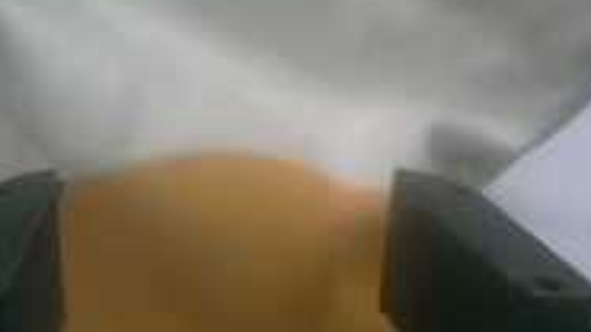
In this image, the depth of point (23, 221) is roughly 8.0 centimetres.
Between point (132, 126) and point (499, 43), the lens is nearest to point (132, 126).
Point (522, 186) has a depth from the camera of 29.9 centimetres.
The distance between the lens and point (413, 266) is 9.4 centimetres.
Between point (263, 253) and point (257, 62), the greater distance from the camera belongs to point (257, 62).
